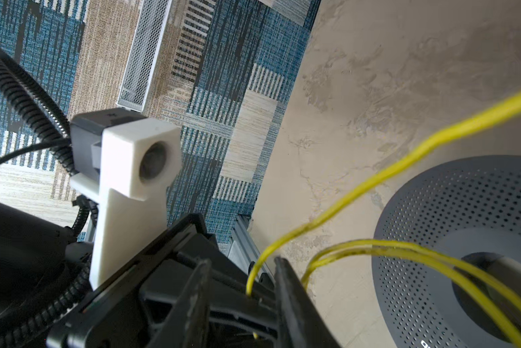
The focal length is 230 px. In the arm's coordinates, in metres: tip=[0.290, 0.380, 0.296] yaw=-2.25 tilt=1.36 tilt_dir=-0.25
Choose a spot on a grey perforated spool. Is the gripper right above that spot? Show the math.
Grey perforated spool: at (491, 203)
Spot straight below the gripper: (518, 295)
Gap right in the picture ≈ 0.034 m (measured in the arm's xy plane; from this camera angle, the point appears left of the landing spot)
Gap up in the picture ≈ 0.055 m
Picture right, in the arm's axes = (cos(yaw), sin(yaw)) = (cos(-2.25), sin(-2.25)) = (-0.628, -0.778)
Picture up, in the arm's axes = (-sin(yaw), cos(yaw)) = (0.778, -0.628)
Move = gap right * picture right + gap up * picture up = 0.034 * (-0.628, -0.778) + 0.055 * (0.778, -0.628) = (0.021, -0.061) m
Goal = tip + move = (0.290, 0.380) + (0.021, -0.061) = (0.311, 0.319) m
Distance to move = sqrt(0.021^2 + (-0.061)^2) = 0.065 m
Lined up (within 0.02 m)? 0.065 >= 0.02, so no
